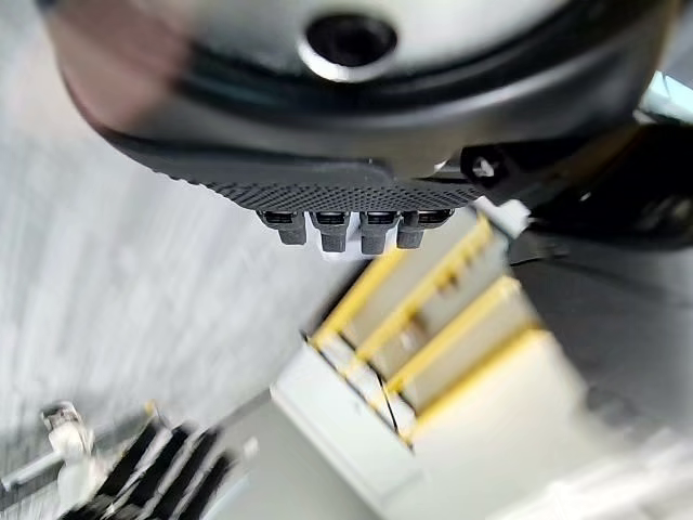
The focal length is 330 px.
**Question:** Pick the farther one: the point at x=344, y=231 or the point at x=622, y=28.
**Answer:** The point at x=344, y=231

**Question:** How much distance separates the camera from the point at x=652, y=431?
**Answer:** 99 millimetres

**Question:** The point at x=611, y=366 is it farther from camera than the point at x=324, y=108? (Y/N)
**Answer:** Y

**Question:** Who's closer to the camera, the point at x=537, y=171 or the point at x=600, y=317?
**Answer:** The point at x=537, y=171

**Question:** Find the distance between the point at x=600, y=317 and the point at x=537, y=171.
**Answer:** 63 millimetres

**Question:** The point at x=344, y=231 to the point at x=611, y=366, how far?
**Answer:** 116 millimetres

